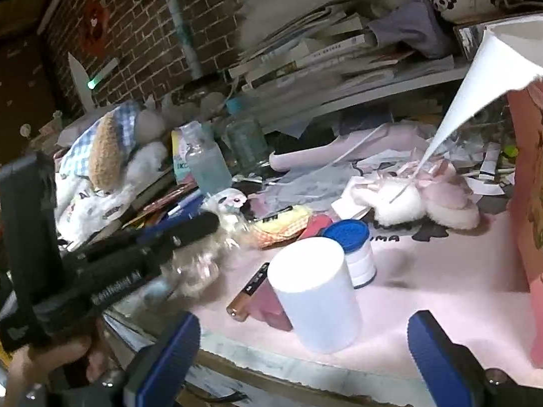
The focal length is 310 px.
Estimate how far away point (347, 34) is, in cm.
40.3
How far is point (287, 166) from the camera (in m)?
0.381
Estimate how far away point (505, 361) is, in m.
0.117
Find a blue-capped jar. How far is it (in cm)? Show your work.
Pixel: (351, 233)
Endpoints: (339, 221), (374, 277)
Size in pixels = sqrt((374 - 339)^2 + (277 - 221)^2) = 66 px
Actual size ≈ 4.3 cm
Depth = focal length * actual size / size in pixels = 310 * 4.3 / 66 = 20.2 cm
